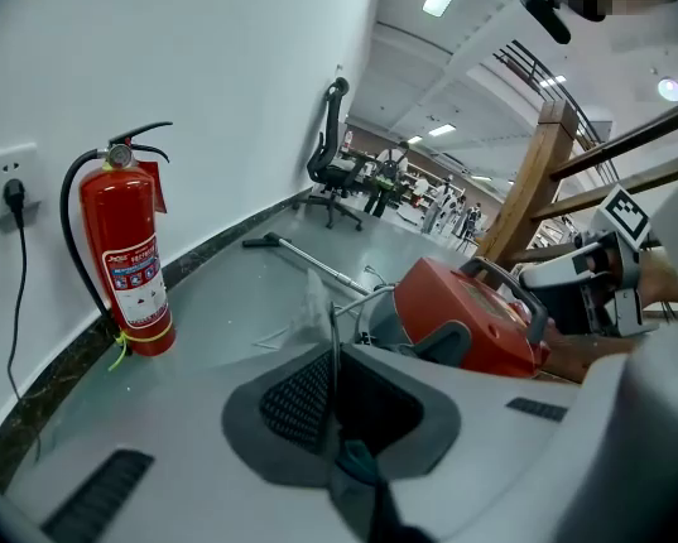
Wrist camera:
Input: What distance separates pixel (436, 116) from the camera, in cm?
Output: 312.1cm
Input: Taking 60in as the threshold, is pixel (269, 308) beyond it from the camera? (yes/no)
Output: no
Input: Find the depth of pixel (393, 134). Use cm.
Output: 451.6cm
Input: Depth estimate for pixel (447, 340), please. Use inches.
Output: 5.5in
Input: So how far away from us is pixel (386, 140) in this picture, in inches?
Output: 181.1in
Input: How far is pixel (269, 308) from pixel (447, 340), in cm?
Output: 57.4cm
